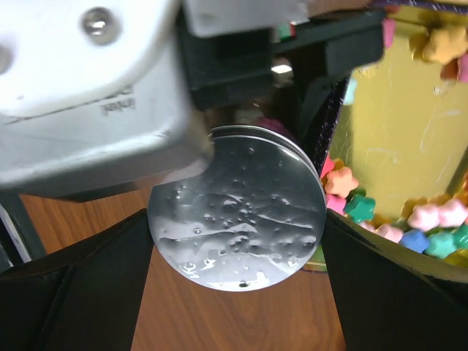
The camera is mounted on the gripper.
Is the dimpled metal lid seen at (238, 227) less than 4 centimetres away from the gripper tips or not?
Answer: yes
